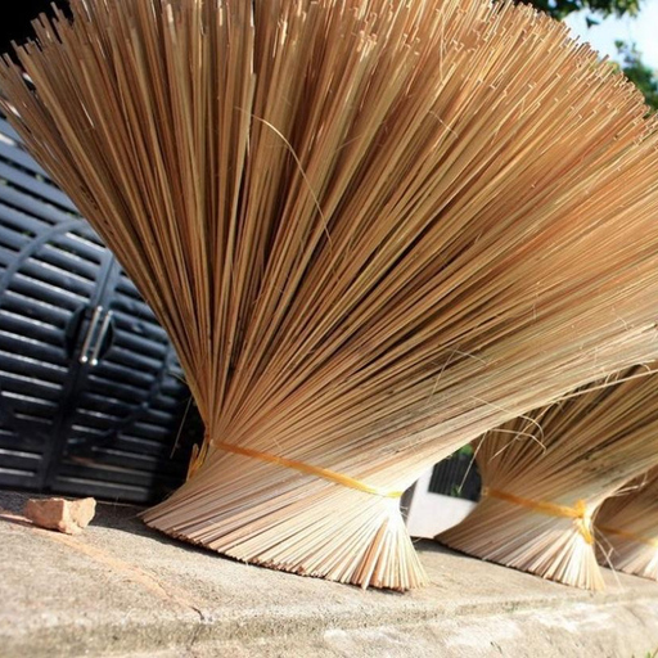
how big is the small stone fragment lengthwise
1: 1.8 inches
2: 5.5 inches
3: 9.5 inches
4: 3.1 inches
1
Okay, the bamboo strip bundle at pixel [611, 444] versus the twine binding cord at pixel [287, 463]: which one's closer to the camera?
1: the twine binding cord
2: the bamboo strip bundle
1
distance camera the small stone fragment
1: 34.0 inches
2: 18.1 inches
1
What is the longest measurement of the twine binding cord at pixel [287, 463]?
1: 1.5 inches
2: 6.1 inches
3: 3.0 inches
2
